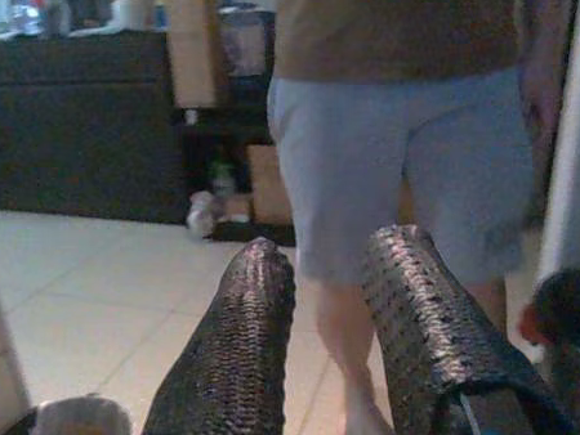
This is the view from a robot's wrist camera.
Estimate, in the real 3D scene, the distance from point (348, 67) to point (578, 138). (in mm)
567 mm
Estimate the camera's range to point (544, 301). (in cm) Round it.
84 cm
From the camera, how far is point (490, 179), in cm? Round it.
75 cm
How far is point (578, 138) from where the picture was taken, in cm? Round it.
102 cm
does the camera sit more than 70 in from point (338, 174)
no
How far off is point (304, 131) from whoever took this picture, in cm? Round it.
77 cm
